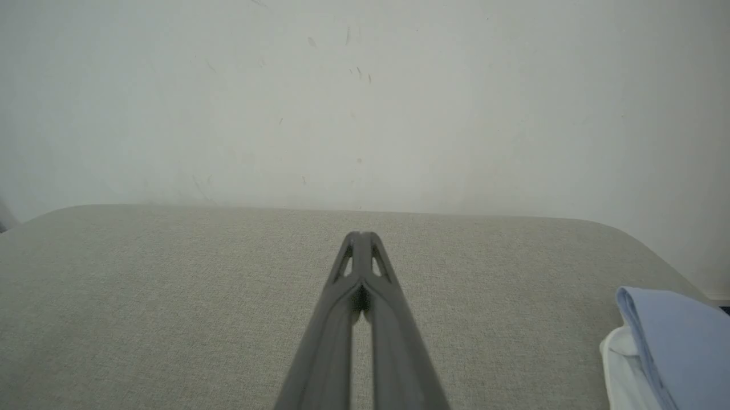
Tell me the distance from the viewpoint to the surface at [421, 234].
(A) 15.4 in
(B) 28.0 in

(A)

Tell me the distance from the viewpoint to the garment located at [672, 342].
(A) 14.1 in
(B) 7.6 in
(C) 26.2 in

(B)

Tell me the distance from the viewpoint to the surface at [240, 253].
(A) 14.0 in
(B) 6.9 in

(A)

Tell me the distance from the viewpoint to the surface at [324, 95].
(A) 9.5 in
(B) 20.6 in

(B)

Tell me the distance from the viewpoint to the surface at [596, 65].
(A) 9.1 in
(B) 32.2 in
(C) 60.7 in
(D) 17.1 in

(D)

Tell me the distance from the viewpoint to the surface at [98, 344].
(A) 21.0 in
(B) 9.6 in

(B)

